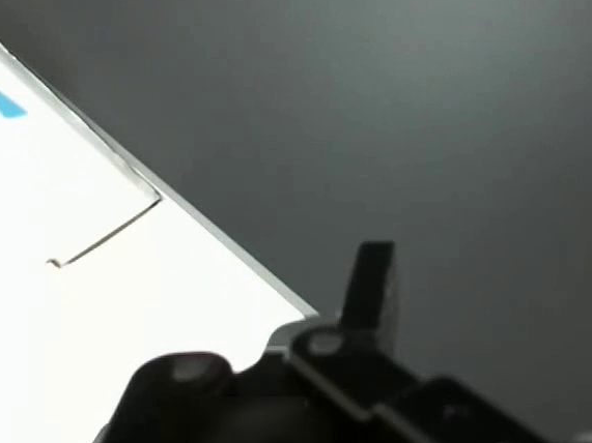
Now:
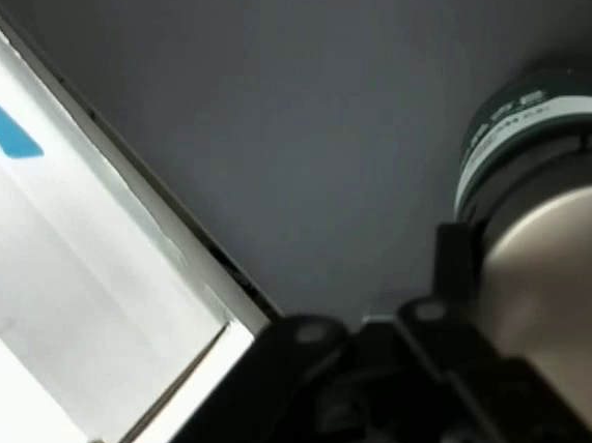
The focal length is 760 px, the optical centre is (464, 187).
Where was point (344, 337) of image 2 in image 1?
on the gripper
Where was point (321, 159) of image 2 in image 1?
[172, 97]
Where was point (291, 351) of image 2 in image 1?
on the gripper
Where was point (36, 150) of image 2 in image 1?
[23, 113]
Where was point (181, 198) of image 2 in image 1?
[109, 129]
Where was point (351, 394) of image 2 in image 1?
on the gripper
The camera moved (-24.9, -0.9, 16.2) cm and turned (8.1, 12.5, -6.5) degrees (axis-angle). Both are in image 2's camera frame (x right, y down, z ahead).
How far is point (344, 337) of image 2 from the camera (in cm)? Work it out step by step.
Match in image 1: it moves with the camera, so can't triangulate
Estimated depth ~ 11.7 cm
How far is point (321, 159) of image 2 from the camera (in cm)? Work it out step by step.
Match in image 1: (172, 97)
Lens distortion: small
Corrected for the turn = (172, 97) rotated by (-8.1, -12.5, 6.5) degrees = (-27, 155)
Disparity in x = -27 - 321 = -348 px
Pixels from centre = -27 - 464 = -491 px
Depth = (focal length * move right - pixels from centre * move ahead) / disparity = (760 * (-24.9) - (-491) * 16.2) / (-348) = (-18924 - (-7954.2)) / (-348) = -10969.8 / (-348) = 31.5 cm
